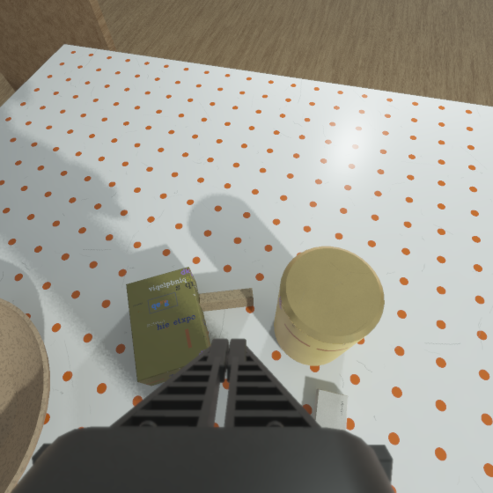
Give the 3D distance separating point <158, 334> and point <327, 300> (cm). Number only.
15.4

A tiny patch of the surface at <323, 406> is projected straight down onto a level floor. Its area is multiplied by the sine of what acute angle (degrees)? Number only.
90

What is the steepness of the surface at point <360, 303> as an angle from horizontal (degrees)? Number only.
0

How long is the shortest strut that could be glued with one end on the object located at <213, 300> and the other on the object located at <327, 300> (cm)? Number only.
2.5

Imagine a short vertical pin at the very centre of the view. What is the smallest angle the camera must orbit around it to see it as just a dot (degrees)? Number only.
29

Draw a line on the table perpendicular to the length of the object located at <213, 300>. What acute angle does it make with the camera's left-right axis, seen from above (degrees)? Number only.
88

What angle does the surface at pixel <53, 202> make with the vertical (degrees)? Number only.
90

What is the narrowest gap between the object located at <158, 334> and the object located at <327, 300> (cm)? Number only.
6.4

